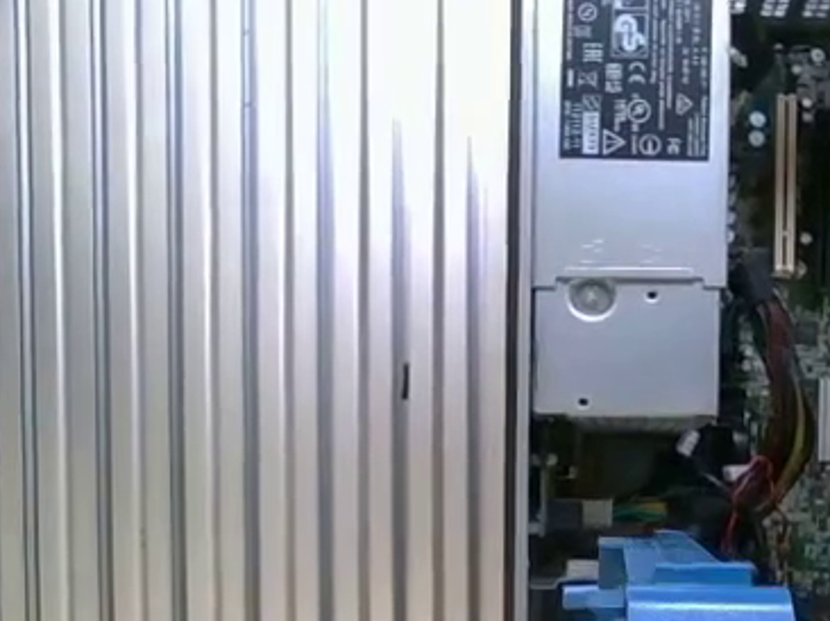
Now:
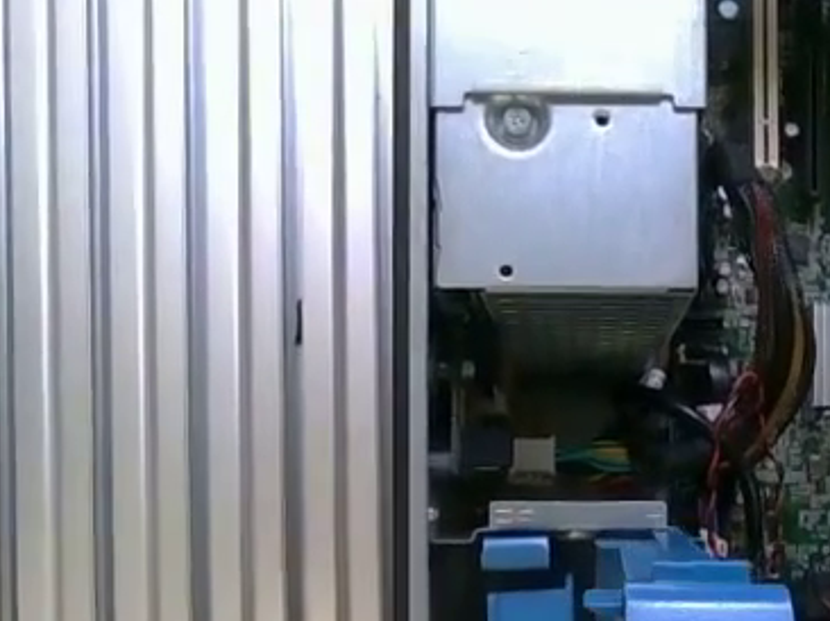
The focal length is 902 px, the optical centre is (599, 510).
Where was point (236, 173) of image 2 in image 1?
[358, 263]
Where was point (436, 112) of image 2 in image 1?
[536, 290]
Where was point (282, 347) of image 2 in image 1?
[392, 405]
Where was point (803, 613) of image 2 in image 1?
out of view
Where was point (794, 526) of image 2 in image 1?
[801, 557]
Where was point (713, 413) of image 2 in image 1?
[734, 474]
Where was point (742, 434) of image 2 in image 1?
[755, 494]
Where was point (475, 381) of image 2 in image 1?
[556, 466]
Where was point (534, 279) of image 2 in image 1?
[602, 410]
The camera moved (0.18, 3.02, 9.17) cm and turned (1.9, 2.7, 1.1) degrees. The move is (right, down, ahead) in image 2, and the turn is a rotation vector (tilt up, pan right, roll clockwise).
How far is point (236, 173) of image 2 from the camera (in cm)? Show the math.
In image 1: (358, 263)
Lens distortion: small
Corrected for the turn = (358, 263) rotated by (-1.9, -2.7, -1.1) degrees = (310, 297)
Disparity in y = 297 - 173 = 124 px
Pixels from centre = 297 - 510 = -213 px
Depth = (focal length × move down - pixels from centre × move ahead) / disparity = (902 × 3.02 - (-213) × 9.17) / 124 = (2724.04 - (-1953.21)) / 124 = 4677.25 / 124 = 37.7 cm
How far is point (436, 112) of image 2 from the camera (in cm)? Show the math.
In image 1: (536, 290)
Lens distortion: small
Corrected for the turn = (536, 290) rotated by (-1.9, -2.7, -1.1) degrees = (490, 322)
Disparity in y = 322 - 112 = 210 px
Pixels from centre = 322 - 510 = -188 px
Depth = (focal length × move down - pixels from centre × move ahead) / disparity = (902 × 3.02 - (-188) × 9.17) / 210 = (2724.04 - (-1723.96)) / 210 = 4448 / 210 = 21.2 cm
